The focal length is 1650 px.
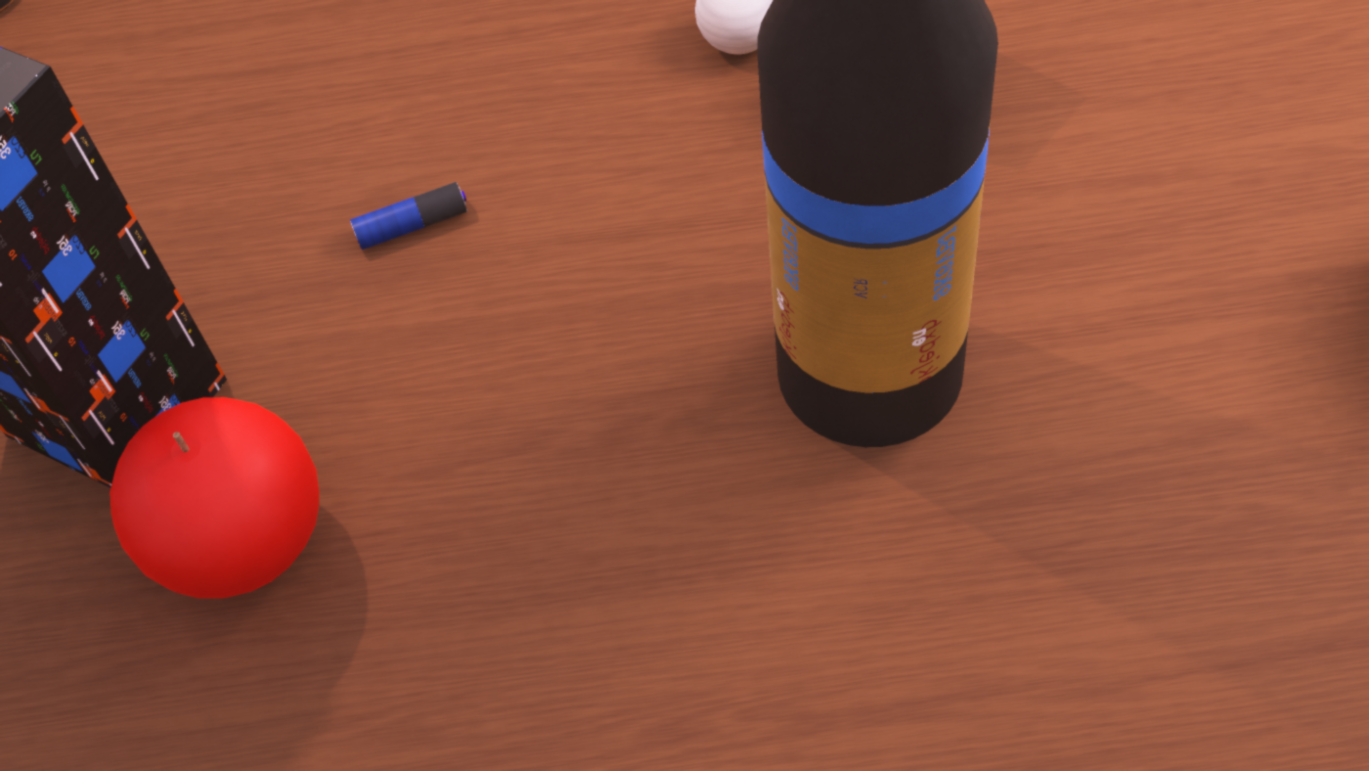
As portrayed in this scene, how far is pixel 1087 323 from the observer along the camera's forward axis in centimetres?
68.2

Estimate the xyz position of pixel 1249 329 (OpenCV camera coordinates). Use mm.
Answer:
(230, -23, 674)

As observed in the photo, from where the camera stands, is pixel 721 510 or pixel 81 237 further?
pixel 721 510

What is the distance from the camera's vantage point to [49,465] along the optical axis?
68.6 cm

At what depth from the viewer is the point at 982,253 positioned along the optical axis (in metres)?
0.706

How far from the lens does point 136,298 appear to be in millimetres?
629

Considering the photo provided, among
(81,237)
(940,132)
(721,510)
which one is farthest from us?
(721,510)

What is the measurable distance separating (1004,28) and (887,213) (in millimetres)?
279

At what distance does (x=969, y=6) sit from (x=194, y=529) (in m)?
0.324

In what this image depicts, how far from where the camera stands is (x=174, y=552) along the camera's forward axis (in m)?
0.596

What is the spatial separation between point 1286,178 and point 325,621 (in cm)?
44.4

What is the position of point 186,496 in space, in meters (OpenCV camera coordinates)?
(-0.178, 0.040, 0.592)

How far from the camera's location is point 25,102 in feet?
1.778

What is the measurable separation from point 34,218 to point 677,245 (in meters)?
0.270

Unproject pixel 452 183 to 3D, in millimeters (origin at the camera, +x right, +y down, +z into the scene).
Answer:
(-103, -90, 736)

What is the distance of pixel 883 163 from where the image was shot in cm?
51.6

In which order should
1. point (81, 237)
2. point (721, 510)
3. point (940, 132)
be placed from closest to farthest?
point (940, 132)
point (81, 237)
point (721, 510)

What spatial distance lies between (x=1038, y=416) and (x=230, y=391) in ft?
1.102

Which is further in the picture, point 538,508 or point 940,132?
point 538,508

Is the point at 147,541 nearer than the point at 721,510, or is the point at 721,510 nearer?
the point at 147,541

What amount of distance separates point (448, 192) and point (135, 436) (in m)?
0.185

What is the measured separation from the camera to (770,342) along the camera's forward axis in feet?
2.263

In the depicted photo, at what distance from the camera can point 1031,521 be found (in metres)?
0.634
